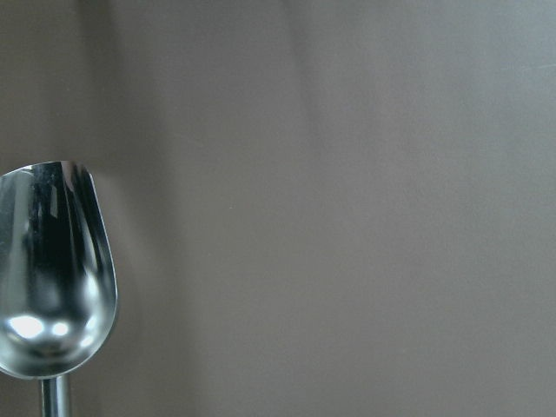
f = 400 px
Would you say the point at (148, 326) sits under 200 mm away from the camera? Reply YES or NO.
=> NO
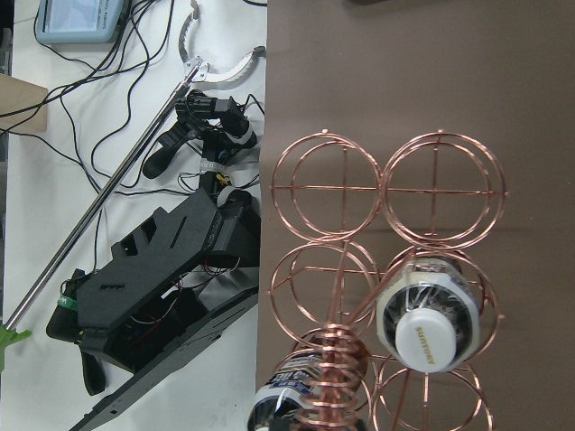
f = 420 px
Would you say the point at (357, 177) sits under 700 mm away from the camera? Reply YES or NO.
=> YES
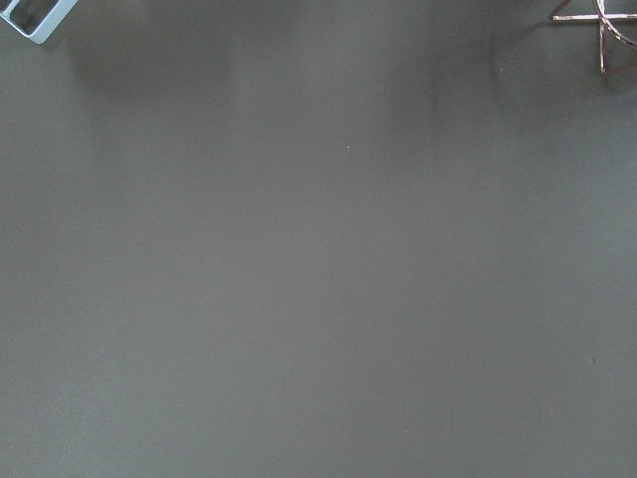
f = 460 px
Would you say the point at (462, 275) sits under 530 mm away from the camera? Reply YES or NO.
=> YES
